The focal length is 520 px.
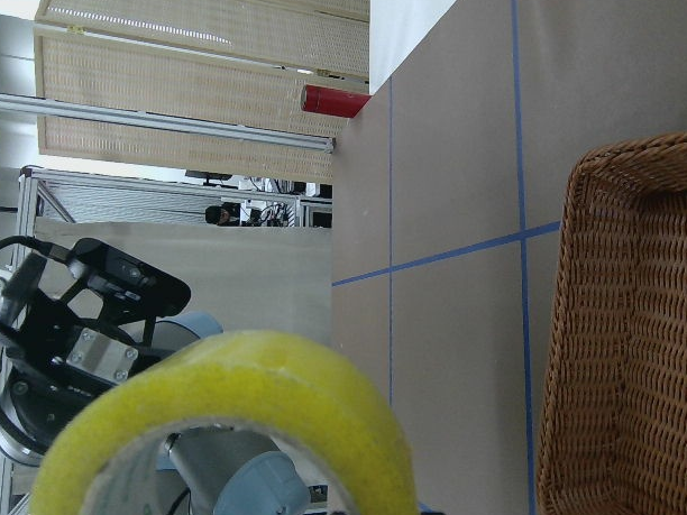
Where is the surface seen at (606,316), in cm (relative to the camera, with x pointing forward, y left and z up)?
(46.9, -23.8, -5.4)

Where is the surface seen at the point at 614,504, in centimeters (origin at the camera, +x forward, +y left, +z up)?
(46.1, -24.3, -22.1)

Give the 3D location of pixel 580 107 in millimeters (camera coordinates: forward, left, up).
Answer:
(549, -251, 159)

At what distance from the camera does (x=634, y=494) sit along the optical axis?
44.8 centimetres

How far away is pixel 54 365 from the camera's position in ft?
1.06

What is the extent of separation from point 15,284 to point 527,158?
54.7 cm

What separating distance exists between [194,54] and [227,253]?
0.64 m

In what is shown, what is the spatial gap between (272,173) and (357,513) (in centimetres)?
171.8

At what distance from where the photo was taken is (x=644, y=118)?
1.549 ft

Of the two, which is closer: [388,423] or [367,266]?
[388,423]

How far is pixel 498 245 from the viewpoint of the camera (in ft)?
2.22

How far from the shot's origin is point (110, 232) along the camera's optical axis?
67.13 inches

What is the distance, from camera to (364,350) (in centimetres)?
112.6

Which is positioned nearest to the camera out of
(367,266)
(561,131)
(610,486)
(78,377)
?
(78,377)

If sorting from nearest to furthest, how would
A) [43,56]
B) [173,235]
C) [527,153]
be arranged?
[527,153] < [43,56] < [173,235]

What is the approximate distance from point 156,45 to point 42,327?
1477 millimetres

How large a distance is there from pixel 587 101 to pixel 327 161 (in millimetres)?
1302

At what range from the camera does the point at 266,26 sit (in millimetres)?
1723

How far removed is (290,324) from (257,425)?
167.5 centimetres

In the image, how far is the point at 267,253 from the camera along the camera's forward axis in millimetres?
1792

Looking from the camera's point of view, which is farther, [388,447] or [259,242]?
[259,242]

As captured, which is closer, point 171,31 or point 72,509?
point 72,509

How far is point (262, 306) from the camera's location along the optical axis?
175.1 cm
